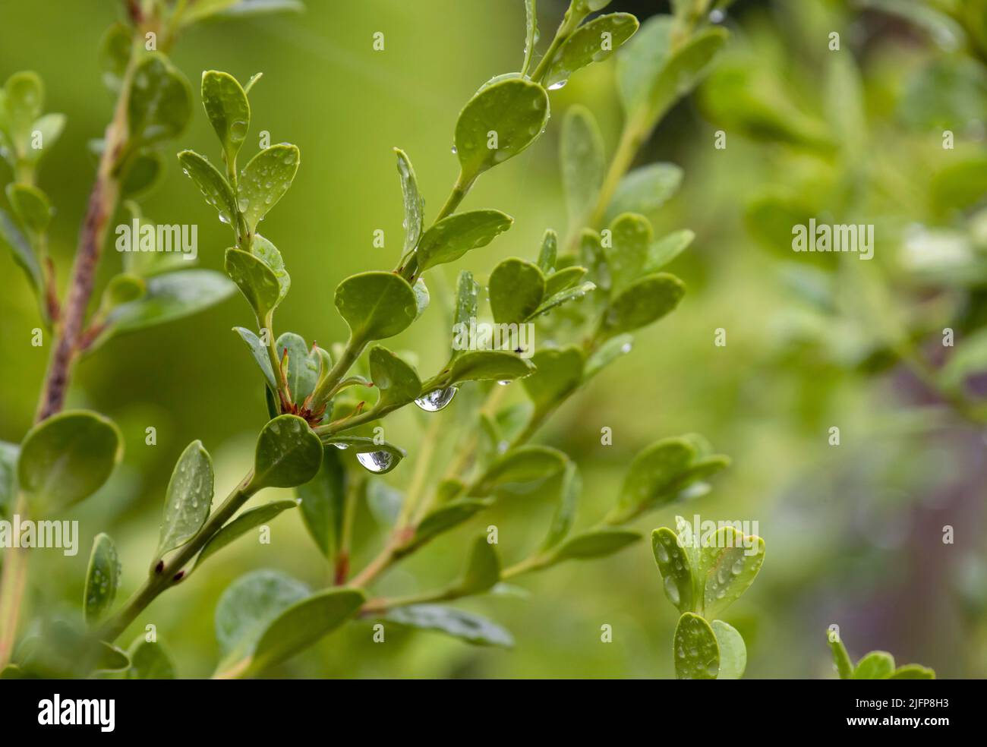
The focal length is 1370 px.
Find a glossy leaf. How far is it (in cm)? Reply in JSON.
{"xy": [451, 624], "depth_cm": 19.3}
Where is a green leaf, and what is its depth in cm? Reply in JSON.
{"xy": [167, 301], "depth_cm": 20.6}
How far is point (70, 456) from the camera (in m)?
0.169
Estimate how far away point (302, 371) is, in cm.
16.4
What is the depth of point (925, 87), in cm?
26.7
